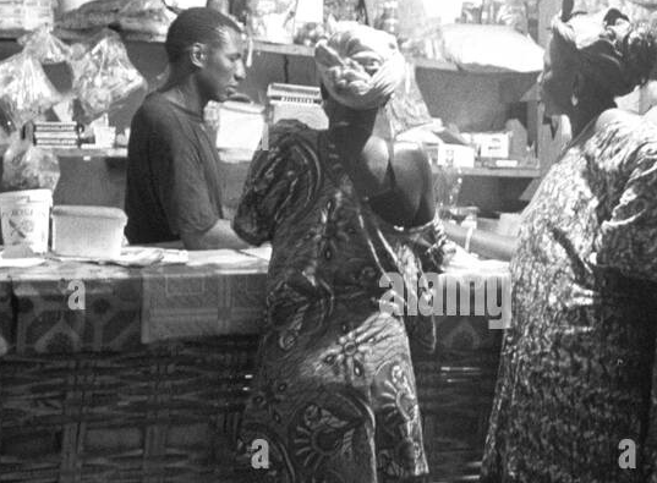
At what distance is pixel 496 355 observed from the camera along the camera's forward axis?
11.6 ft

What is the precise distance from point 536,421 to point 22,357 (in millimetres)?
1287

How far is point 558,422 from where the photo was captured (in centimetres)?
306

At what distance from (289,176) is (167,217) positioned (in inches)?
42.2

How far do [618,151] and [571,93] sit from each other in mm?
259

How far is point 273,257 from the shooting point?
3.03m

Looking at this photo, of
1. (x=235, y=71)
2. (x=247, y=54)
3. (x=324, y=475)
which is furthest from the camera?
(x=247, y=54)

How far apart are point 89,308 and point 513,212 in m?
3.49

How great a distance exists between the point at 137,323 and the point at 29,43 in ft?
8.44

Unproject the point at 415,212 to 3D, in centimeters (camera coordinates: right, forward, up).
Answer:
(21, 301, 7)

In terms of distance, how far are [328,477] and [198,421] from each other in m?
0.50

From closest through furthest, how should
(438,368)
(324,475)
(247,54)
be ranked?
(324,475)
(438,368)
(247,54)

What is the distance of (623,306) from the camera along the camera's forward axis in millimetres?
3064

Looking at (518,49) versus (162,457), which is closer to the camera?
(162,457)

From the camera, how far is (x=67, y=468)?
3089 millimetres

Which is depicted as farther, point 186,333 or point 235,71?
point 235,71

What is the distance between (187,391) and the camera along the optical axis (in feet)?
10.5

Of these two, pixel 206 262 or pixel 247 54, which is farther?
pixel 247 54

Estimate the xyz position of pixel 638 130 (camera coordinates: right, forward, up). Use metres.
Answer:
(0.78, 3.08, 0.28)

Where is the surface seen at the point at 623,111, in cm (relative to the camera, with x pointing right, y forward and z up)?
(79, 325, 35)

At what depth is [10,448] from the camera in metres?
3.06

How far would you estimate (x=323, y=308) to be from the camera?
9.65 feet

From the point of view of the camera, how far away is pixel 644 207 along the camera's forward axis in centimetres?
296
